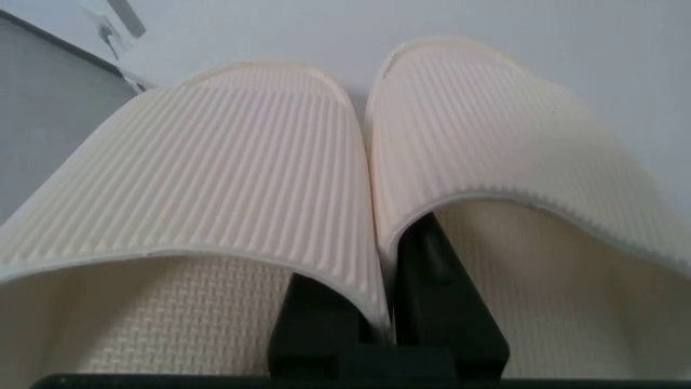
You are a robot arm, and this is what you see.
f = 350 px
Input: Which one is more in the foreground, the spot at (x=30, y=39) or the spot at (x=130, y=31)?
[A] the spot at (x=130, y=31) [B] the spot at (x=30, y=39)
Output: A
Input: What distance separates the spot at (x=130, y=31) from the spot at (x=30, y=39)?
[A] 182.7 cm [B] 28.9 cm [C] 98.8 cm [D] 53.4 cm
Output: D
